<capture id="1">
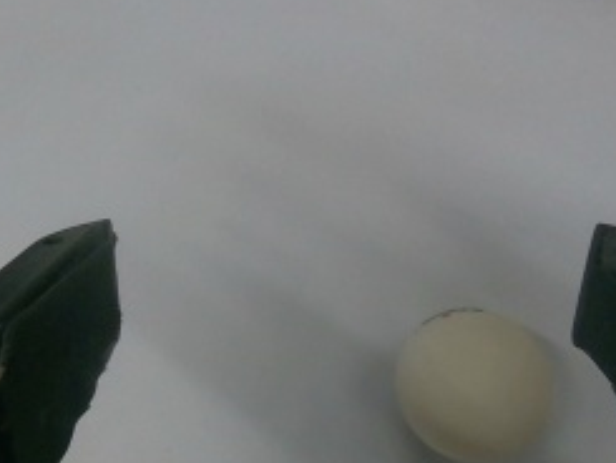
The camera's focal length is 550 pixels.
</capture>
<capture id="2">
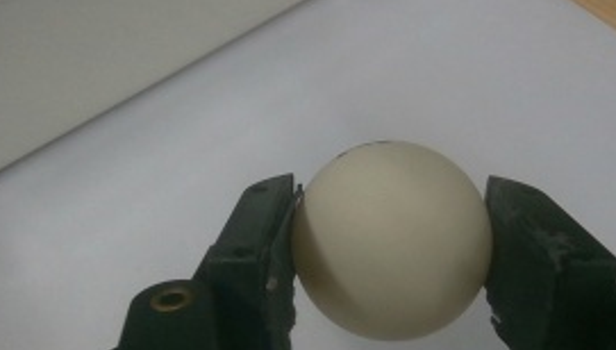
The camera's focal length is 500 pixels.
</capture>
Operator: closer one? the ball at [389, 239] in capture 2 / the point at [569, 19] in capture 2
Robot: ball at [389, 239] in capture 2
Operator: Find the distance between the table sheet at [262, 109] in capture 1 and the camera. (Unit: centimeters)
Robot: 22.3
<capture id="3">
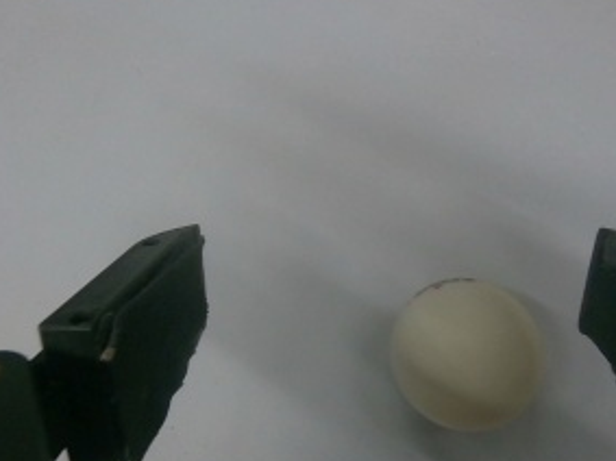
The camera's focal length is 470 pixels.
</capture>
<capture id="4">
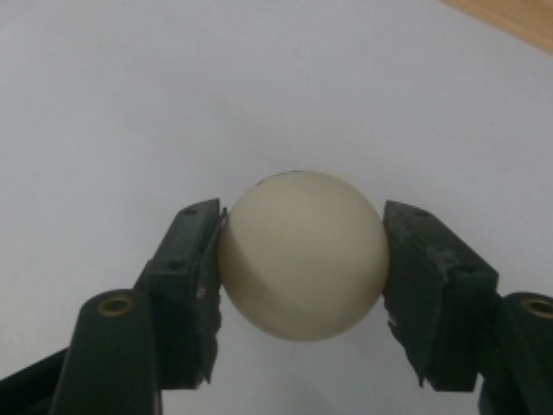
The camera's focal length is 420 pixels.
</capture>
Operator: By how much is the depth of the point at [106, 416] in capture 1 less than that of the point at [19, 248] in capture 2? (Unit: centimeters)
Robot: 7.9
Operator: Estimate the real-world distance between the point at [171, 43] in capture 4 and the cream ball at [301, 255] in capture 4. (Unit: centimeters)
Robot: 21.2
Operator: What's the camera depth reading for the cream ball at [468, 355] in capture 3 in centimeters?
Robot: 11.1
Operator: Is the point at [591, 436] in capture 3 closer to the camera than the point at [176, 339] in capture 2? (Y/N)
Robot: N
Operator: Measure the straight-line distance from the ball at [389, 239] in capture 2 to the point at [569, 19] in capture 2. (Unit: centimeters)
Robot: 29.9
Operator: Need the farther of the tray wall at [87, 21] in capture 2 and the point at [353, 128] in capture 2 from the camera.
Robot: point at [353, 128] in capture 2
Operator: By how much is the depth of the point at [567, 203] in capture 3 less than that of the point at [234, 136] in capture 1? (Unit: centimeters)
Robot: 6.1
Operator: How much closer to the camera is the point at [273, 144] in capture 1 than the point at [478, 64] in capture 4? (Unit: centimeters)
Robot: 3.6
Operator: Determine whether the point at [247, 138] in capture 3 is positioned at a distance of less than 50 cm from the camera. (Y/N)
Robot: Y
